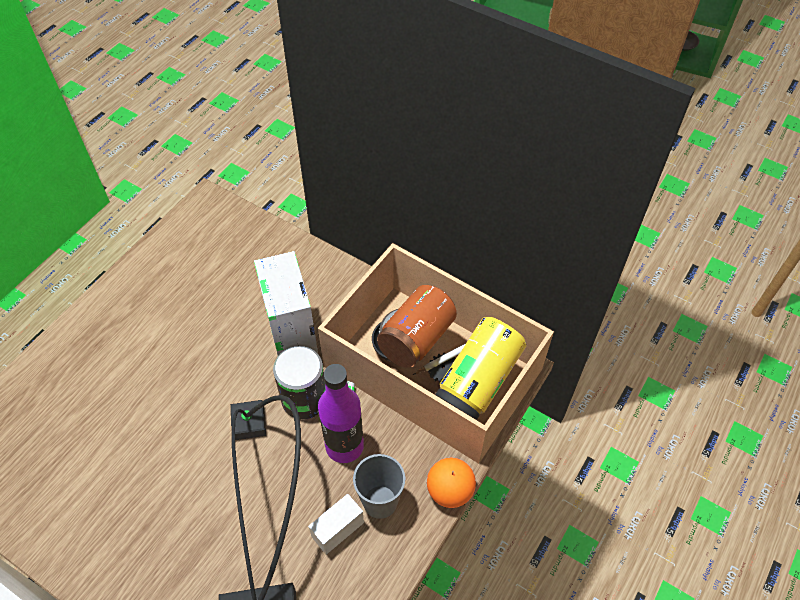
[request] Looking at this photo, what's the depth of the box @ (x=286, y=302)? Tell me briefly.
[reply] Somewhere near 118.7cm.
[request] What's the distance from my viewpoint to the pen @ (x=440, y=360)? Tell me briefly.
[reply] Maybe 125.5cm.
[request] What is the distance between the camera and the spot at pixel (x=456, y=411)? Tell me briefly.
[reply] Looks like 114.9cm.
[request] Is the spot at pixel (x=463, y=424) or the spot at pixel (x=504, y=175) the nearer one? Answer in a sentence.
[reply] The spot at pixel (x=463, y=424) is the nearer one.
[request] How far off is the jar @ (x=481, y=367) from whoever took this picture? Tell me briefly.
[reply] Looks like 116.4cm.
